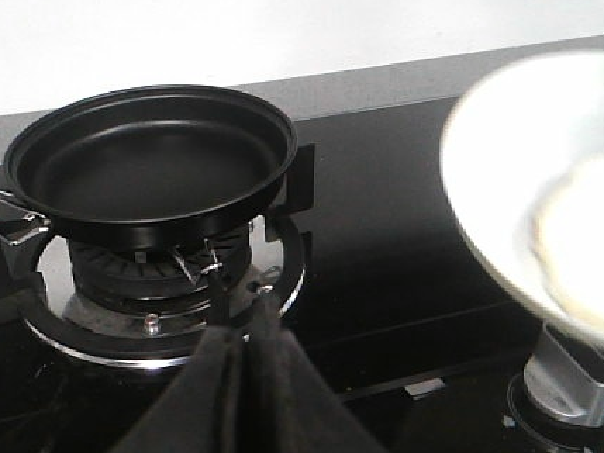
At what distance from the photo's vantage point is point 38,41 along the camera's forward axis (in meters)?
0.591

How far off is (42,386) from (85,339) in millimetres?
31

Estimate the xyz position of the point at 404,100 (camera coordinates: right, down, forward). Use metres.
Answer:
(0.097, -0.120, 0.663)

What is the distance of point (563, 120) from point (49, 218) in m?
0.269

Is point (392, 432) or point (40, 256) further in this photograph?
point (40, 256)

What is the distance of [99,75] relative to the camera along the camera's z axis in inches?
24.68

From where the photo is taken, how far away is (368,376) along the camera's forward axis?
365 millimetres

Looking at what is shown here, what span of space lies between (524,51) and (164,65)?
1.292 feet

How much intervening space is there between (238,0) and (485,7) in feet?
0.875

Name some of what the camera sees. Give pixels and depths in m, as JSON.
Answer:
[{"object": "pan", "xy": [154, 166], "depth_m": 0.419}]

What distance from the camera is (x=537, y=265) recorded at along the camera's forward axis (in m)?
0.315

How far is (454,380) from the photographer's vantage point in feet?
1.199

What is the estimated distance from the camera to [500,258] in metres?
0.312

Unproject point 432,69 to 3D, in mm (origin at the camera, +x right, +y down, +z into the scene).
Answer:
(135, -163, 727)

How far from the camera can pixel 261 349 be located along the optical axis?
100mm

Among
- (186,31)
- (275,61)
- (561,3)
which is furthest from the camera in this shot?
(561,3)

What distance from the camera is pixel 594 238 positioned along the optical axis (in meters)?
0.325

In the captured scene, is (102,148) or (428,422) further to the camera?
(102,148)
